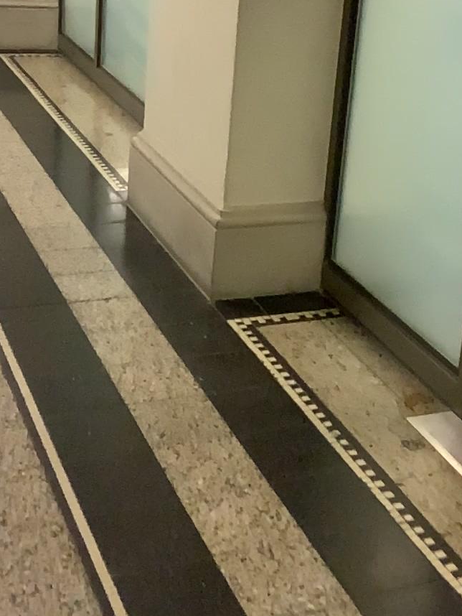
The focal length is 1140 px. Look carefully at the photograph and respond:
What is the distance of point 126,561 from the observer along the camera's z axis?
2.22 metres

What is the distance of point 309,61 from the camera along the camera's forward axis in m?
3.22

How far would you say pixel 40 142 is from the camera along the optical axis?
4.70 metres

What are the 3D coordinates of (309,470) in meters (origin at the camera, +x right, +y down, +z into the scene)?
(0.17, 0.35, 2.55)

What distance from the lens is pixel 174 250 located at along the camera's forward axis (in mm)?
3566

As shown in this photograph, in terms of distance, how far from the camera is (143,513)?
92.9 inches

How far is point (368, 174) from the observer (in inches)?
128

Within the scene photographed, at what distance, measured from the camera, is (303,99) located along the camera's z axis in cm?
326

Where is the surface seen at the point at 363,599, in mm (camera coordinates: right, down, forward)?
(244, 530, 2160)

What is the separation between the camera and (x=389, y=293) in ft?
10.3

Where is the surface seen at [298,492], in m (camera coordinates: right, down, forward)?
(0.14, 0.39, 2.47)

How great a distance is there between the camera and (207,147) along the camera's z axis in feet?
11.0
